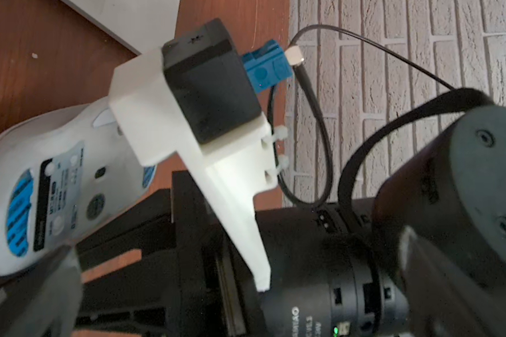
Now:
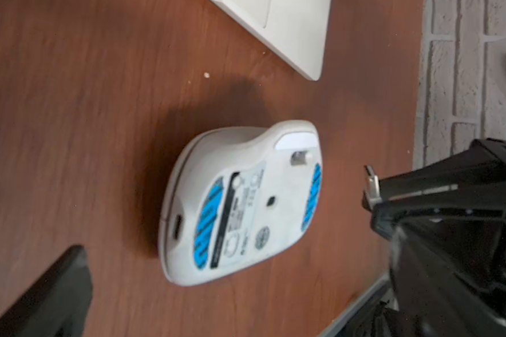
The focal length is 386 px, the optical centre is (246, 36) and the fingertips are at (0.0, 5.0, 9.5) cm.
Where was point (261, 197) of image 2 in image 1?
[86, 172]
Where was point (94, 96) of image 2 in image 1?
out of view
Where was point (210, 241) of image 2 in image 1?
[28, 229]
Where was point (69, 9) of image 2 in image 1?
out of view
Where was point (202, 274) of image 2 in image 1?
[23, 260]
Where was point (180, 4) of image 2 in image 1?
out of view
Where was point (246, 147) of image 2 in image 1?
[57, 133]
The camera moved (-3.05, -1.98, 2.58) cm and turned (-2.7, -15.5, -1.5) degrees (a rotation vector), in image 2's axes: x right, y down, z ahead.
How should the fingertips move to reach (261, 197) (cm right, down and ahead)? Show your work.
In image 1: (86, 172)
Lens distortion: small
Corrected for the turn = (86, 172) rotated by (2.7, 15.5, 1.5) degrees = (197, 141)
Disparity in x = 197 - 261 = -64 px
Pixels from centre = 197 - 246 = -49 px
Depth = (focal length * move right - pixels from centre * move ahead) / disparity = (386 * (-3.05) - (-49) * 2.58) / (-64) = (-1177.3 - (-126.42)) / (-64) = -1050.88 / (-64) = 16.4 cm
Right of the camera ≈ 0.7 cm
Down from the camera ≈ 6.4 cm
Offset = (right, down, depth) - fingertips = (0.7, 6.4, 16.4) - (0.0, 5.0, 9.5) = (0.7, 1.4, 6.9) cm
Between the fingers? no
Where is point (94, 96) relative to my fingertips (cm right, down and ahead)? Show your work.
In image 1: out of view, so can't triangulate
Estimated depth ≈ 13.0 cm
Right of the camera = (x - centre x) * depth / focal length = (94 - 246) * 13.0 / 386 = -5.1 cm
Down from the camera = (y - centre y) * depth / focal length = (96 - 36) * 13.0 / 386 = 2.0 cm
Offset = (right, down, depth) - fingertips = (-5.1, 2.0, 13.0) - (0.0, 5.0, 9.5) = (-5.1, -3.0, 3.5) cm
Between the fingers? no
